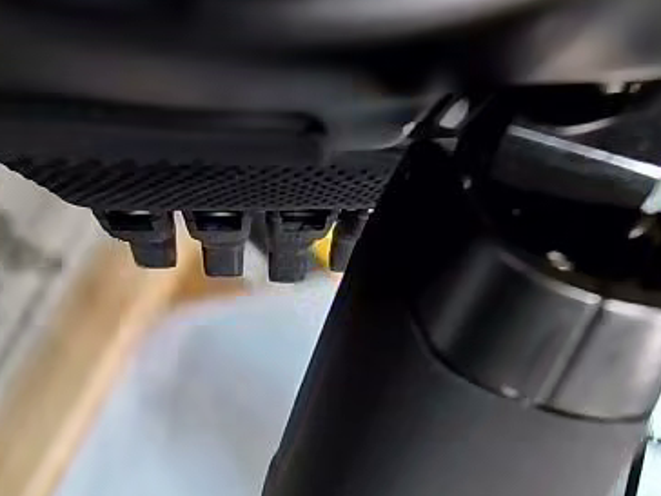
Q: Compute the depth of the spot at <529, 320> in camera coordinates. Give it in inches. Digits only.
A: 2.1
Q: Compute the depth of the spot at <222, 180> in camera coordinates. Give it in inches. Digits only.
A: 3.4
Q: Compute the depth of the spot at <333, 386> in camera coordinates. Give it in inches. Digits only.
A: 2.4
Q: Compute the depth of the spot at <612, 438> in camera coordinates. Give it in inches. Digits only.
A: 2.3
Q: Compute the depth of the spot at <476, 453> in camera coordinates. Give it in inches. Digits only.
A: 2.2
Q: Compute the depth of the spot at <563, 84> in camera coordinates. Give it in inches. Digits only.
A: 2.3
